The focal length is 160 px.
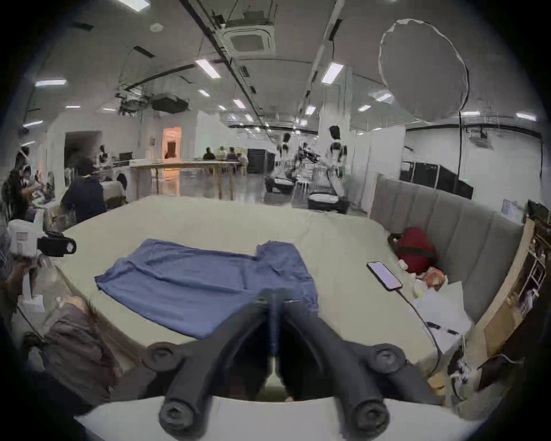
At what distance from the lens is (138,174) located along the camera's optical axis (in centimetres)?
199.9

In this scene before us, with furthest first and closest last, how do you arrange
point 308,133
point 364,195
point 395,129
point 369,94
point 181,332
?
point 308,133 > point 369,94 > point 364,195 > point 395,129 > point 181,332

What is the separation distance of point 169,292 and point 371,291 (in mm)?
578

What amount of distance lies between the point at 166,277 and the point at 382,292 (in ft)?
2.133

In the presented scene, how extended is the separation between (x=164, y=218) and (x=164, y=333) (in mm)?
745

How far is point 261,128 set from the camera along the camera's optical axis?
25.844 feet

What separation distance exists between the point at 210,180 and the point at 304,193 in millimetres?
3856

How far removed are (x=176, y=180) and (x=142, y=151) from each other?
8.694 ft

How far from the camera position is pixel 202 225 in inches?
30.14

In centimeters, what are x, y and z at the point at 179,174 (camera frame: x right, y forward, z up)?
(-443.8, 648.6, 213.0)

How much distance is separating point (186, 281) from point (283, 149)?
382.0cm

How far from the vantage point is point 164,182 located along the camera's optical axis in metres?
5.117

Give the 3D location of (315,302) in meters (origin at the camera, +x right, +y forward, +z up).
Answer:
(0.100, 0.370, -0.207)

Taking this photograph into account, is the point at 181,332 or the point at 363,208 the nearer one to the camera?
the point at 181,332

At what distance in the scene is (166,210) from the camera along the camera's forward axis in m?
0.918

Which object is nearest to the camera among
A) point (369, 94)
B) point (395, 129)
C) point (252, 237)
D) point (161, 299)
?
point (161, 299)

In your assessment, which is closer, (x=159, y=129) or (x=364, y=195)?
(x=364, y=195)

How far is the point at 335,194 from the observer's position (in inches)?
104.98

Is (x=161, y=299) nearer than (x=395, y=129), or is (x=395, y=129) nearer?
(x=161, y=299)

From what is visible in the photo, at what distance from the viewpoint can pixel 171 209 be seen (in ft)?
3.124

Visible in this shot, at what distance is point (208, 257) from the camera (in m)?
0.509

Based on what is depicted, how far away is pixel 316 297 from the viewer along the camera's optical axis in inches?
15.21

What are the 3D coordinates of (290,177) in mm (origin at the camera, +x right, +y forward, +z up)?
(421, 4558, 1227)
